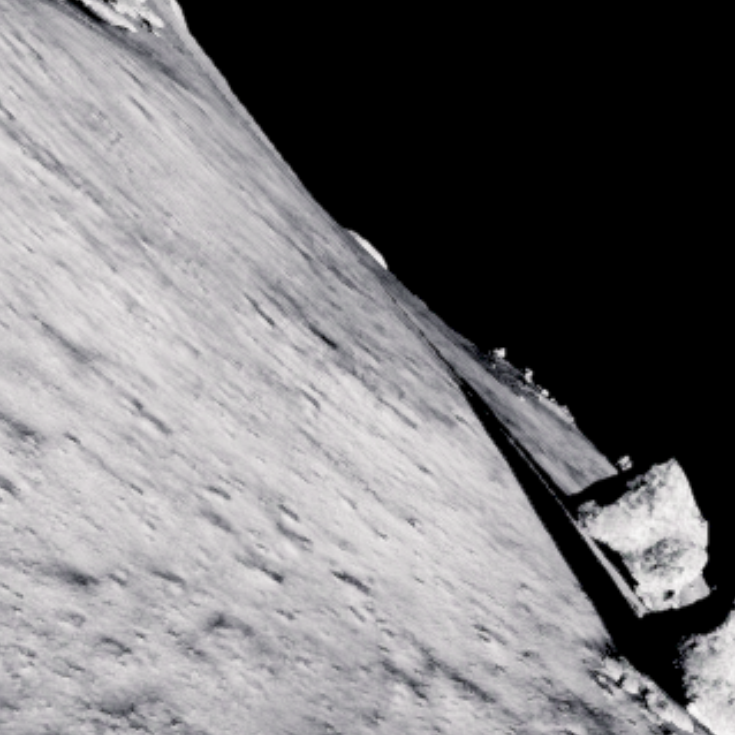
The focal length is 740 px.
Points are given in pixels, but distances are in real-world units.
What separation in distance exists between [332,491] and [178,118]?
1825cm

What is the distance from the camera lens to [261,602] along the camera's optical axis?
46.1 ft

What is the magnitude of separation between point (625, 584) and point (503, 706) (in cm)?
2320

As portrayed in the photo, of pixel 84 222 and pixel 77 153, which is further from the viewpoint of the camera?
pixel 77 153

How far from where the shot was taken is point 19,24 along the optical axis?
24.2 metres

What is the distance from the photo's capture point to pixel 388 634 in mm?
16526

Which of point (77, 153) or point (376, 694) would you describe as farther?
point (77, 153)

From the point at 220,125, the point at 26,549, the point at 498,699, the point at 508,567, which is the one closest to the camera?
the point at 26,549

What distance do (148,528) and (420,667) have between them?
7467 millimetres

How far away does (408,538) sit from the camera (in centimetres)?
2107

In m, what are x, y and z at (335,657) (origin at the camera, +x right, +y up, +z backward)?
(-0.66, -6.01, -14.43)

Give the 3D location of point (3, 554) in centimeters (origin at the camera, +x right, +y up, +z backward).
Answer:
(-509, -269, -1042)

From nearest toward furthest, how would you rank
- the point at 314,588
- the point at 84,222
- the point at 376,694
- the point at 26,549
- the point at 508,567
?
the point at 26,549, the point at 376,694, the point at 314,588, the point at 84,222, the point at 508,567

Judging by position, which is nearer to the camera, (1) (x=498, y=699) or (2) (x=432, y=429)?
(1) (x=498, y=699)

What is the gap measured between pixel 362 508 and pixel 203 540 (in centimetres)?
698

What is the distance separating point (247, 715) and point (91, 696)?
9.29ft

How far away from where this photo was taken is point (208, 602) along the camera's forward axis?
12.9 metres

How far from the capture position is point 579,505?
39.7 m

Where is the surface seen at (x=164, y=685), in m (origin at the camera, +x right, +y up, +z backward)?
(-3.09, -4.89, -10.80)

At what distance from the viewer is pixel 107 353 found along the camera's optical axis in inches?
636

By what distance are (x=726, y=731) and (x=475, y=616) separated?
40.2 ft

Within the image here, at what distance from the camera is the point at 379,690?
14.7 metres

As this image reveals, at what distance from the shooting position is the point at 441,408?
33.7 metres
